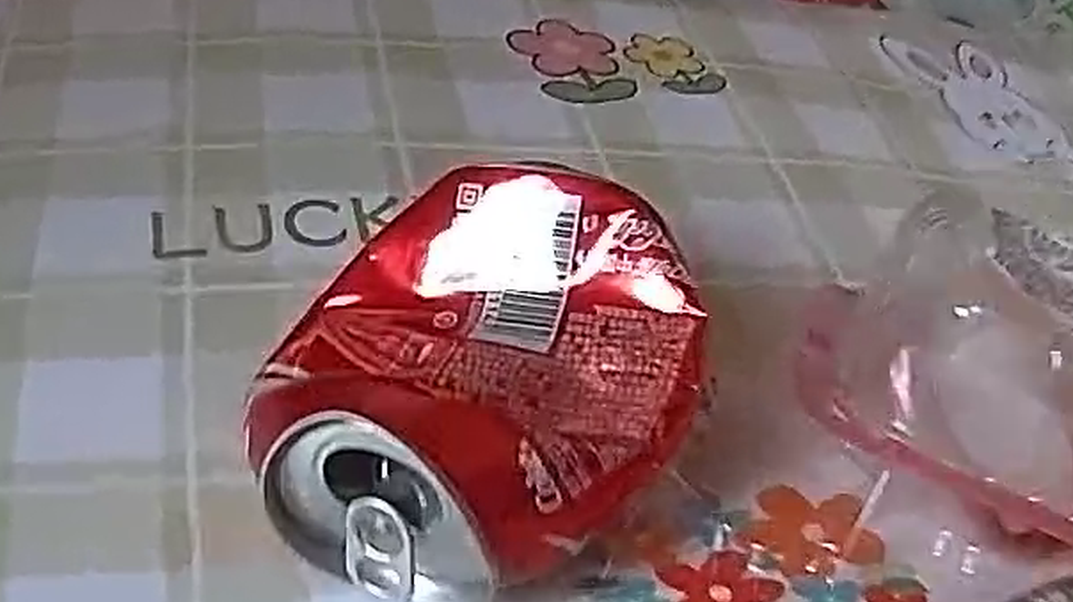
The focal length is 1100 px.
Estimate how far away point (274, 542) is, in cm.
23.5
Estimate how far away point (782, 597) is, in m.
0.228
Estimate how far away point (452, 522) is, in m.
0.196
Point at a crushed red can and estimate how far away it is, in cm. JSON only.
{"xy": [496, 375], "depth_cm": 21.4}
